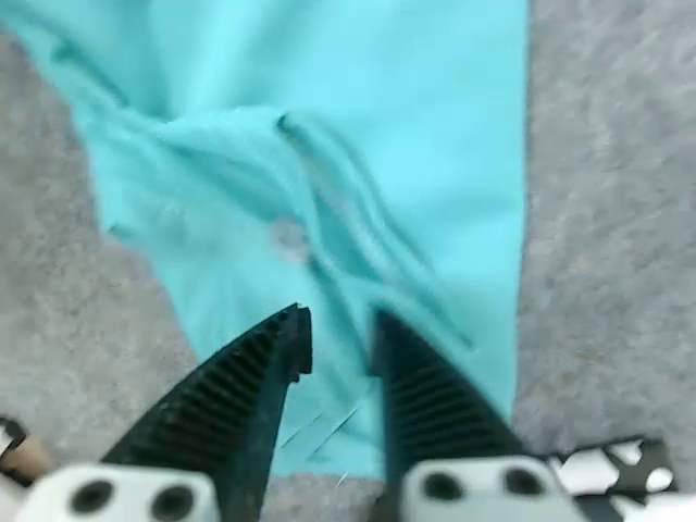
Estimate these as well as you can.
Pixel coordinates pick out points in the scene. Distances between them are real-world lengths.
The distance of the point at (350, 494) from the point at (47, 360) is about 5.9 inches.
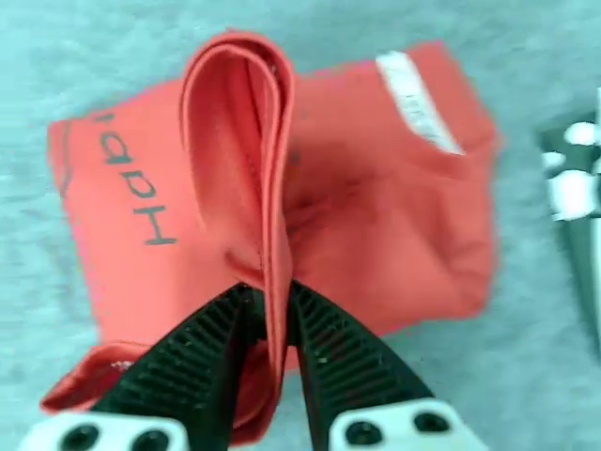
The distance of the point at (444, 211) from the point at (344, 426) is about 5.8 inches.
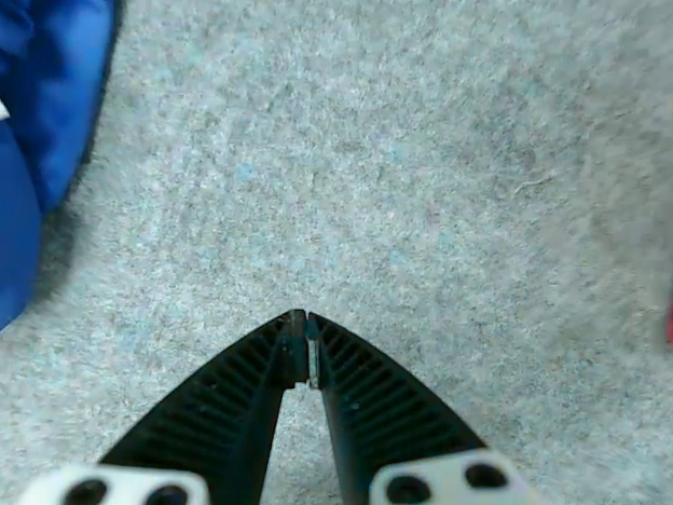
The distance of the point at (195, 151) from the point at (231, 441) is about 5.7 inches.
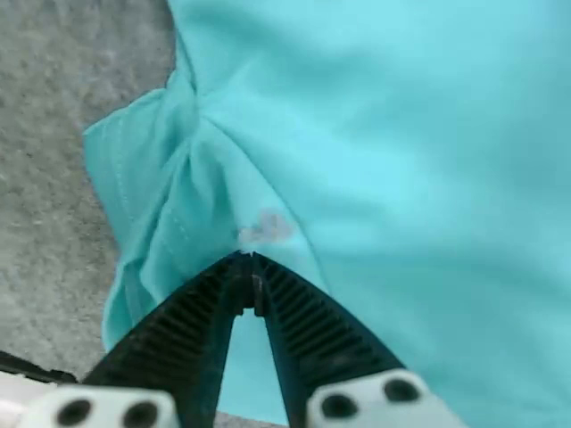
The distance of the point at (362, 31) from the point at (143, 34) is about 2.4 inches.
